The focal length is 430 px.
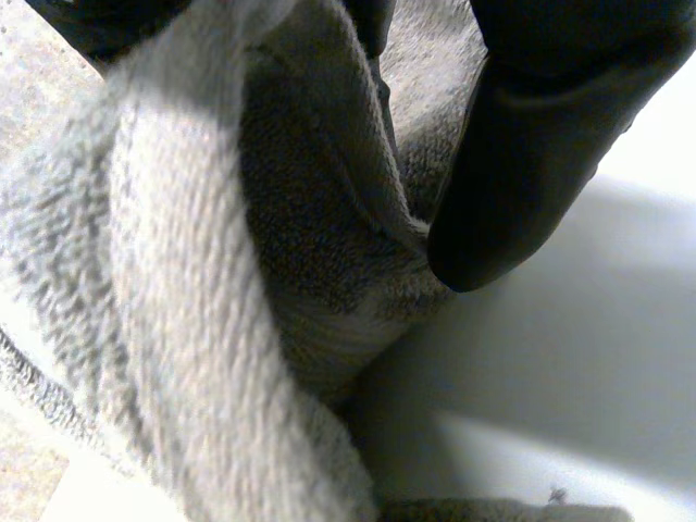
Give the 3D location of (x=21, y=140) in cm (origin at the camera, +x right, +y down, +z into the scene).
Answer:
(-43.5, -16.4, 56.1)

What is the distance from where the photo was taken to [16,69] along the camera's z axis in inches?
22.01

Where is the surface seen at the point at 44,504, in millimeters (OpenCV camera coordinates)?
(-409, 321, 568)

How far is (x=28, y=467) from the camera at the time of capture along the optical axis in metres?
0.56

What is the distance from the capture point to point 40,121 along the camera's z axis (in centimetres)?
57.3

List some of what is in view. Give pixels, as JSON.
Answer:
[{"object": "towel", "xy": [216, 305]}]

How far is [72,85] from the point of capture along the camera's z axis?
59.2cm

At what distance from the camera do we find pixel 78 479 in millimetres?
520

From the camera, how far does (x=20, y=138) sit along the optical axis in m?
0.56

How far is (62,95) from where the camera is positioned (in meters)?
0.59

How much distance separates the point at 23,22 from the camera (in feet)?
1.85
